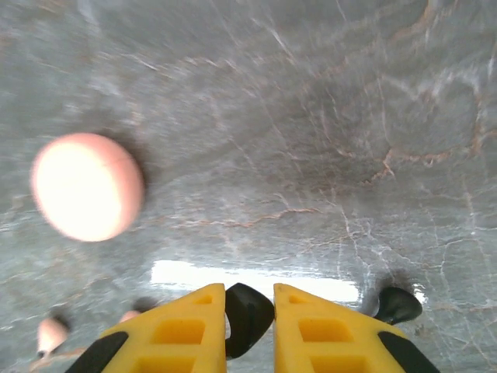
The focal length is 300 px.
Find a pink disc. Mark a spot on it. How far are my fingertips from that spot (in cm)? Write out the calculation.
Where the fingertips would meet: at (252, 298), depth ~ 9.3 cm
Pink disc: at (88, 187), depth ~ 12.6 cm
Forward = object depth - fingertip depth = 12.6 - 9.3 = 3.3 cm
Right of the fingertips ~ -6.8 cm
Down from the fingertips ~ -3.4 cm
Distance = sqrt(forward**2 + right**2 + down**2) = sqrt(3.3**2 + (-6.8)**2 + (-3.4)**2) = 8.3 cm
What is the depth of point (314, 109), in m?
0.119
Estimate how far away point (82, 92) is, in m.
0.140
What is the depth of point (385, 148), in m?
0.116
